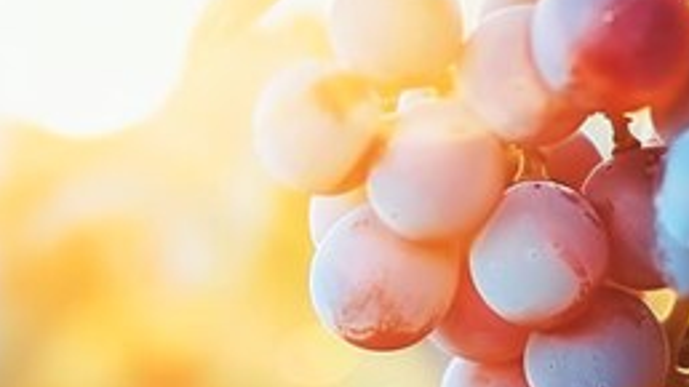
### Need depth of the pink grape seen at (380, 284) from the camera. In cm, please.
It's roughly 30.5 cm from the lens.

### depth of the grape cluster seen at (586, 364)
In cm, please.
Roughly 30.6 cm.

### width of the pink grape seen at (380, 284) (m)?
0.014 m

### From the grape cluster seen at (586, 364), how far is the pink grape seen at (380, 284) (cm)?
2.2 cm

